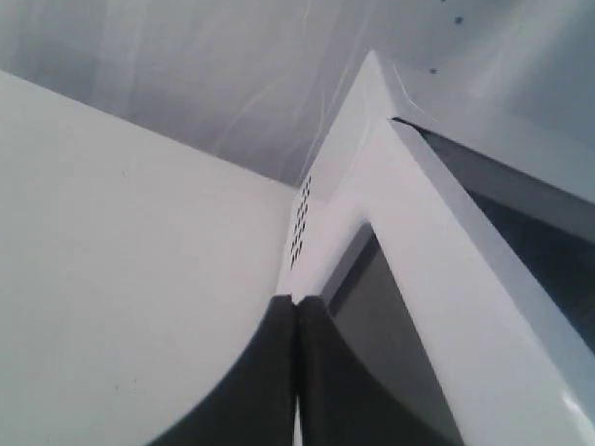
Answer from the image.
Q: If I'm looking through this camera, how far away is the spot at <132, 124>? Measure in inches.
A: 29.3 inches.
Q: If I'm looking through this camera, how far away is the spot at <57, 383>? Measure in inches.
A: 13.9 inches.
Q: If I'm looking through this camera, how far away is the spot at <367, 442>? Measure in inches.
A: 2.5 inches.
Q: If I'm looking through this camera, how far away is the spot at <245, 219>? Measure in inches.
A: 25.4 inches.
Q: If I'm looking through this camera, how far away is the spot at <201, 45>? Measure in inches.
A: 29.1 inches.
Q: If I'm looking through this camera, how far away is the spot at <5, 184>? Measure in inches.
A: 19.8 inches.
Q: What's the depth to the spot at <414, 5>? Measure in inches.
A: 26.8 inches.
